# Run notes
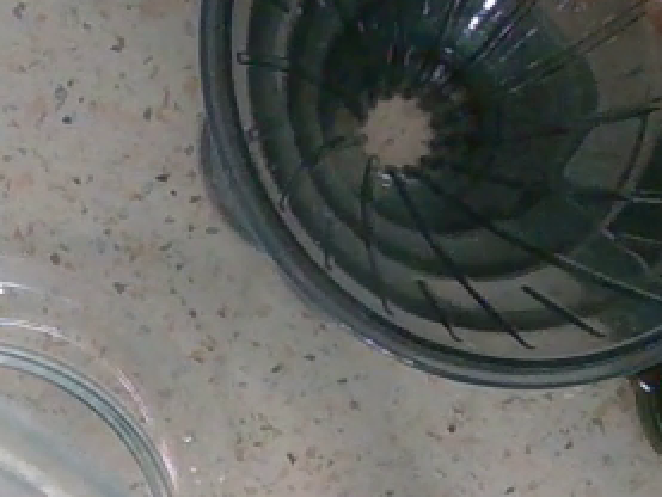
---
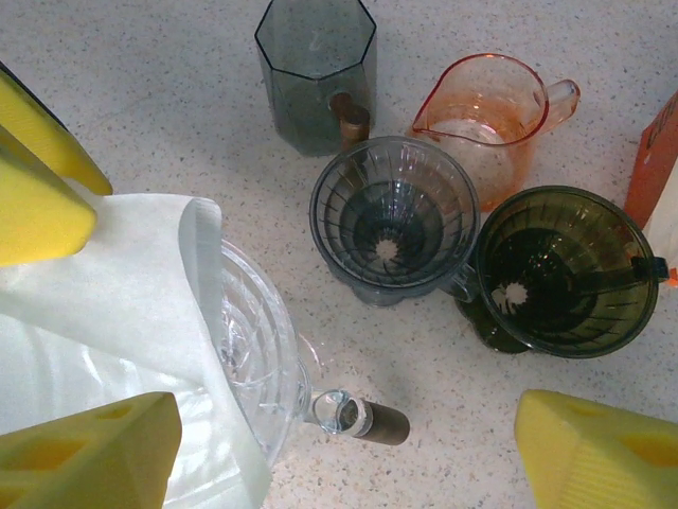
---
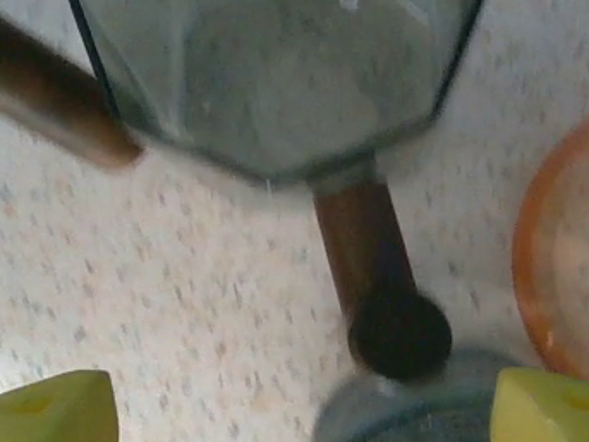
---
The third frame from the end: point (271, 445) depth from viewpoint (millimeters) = 225
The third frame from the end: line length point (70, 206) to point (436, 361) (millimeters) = 107
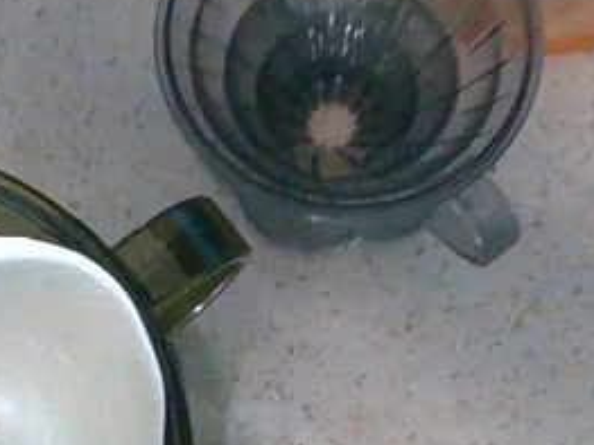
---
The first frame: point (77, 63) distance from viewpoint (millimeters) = 219
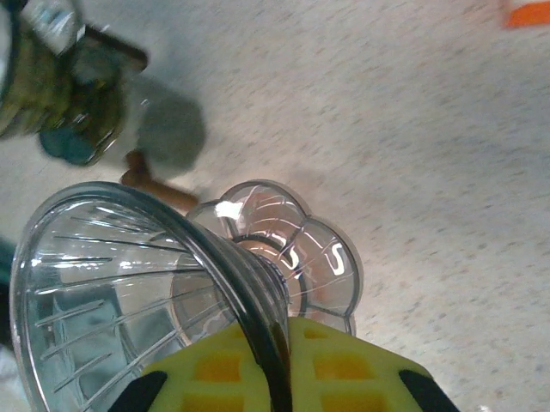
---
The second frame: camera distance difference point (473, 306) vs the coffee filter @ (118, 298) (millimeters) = 163
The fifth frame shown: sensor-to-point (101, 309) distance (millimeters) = 141
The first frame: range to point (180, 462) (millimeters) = 220
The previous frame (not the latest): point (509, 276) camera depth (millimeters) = 312
